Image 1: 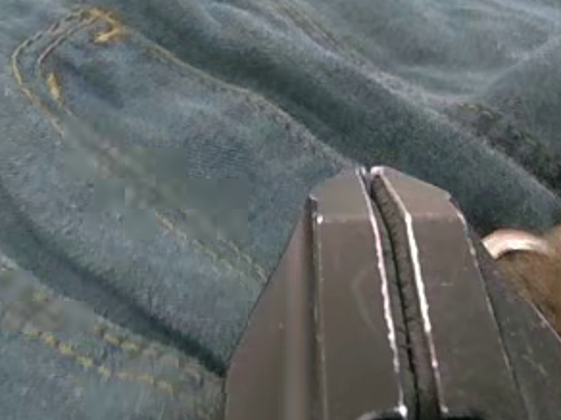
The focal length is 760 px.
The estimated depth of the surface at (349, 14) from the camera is 25 cm.
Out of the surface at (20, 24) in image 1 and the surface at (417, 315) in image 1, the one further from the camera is the surface at (20, 24) in image 1.
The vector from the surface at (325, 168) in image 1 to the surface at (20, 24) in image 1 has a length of 10 cm.
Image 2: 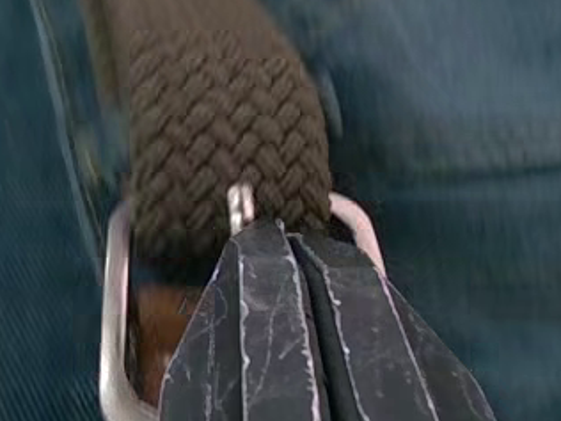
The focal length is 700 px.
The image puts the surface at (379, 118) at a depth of 15 cm.
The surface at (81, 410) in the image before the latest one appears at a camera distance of 12 cm.
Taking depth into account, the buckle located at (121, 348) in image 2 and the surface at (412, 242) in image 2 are 6 cm apart.
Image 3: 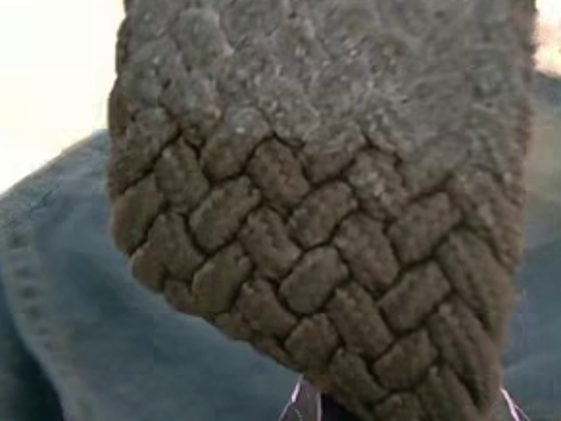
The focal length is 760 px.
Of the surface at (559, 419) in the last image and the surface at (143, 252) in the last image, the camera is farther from the surface at (559, 419) in the last image.
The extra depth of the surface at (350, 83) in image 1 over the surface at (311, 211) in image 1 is 11 cm.
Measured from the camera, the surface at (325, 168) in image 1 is 17 cm away.
